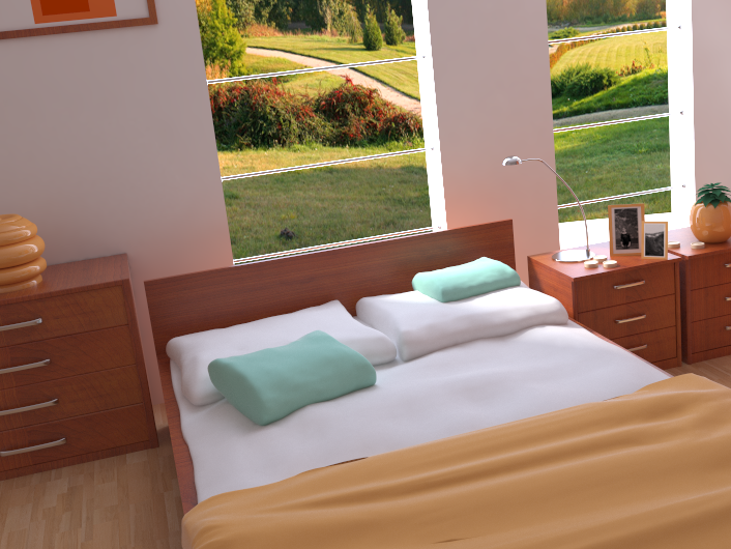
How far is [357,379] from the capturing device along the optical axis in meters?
2.74

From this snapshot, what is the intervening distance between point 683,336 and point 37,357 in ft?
7.60

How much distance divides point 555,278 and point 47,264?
1874mm

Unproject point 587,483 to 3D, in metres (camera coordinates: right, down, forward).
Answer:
(0.49, 0.46, 2.03)

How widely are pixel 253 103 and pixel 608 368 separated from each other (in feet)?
11.3

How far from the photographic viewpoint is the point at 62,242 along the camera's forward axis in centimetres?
342

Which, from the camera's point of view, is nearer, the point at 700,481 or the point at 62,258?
the point at 700,481

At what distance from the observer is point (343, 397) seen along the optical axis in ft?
8.87

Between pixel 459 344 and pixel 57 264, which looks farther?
pixel 57 264

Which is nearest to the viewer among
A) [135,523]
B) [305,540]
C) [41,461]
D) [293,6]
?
[305,540]

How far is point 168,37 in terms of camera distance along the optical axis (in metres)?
3.35

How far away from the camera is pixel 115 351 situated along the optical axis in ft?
10.3

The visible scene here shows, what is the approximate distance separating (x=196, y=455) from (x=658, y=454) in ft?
3.89

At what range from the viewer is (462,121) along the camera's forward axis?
3725 millimetres

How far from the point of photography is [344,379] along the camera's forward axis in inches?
107

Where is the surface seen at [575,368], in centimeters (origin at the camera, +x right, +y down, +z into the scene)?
(63, 28, 276)

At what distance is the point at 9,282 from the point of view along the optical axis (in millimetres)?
3075

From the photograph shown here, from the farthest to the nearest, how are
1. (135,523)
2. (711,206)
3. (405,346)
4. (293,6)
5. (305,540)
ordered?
(293,6) > (711,206) > (405,346) > (135,523) > (305,540)

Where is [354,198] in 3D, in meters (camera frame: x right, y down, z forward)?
(-0.07, -0.49, 5.85)

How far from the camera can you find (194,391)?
2777 mm

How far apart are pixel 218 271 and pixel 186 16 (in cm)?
94

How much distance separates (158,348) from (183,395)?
0.53 metres

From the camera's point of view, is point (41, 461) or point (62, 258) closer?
point (41, 461)
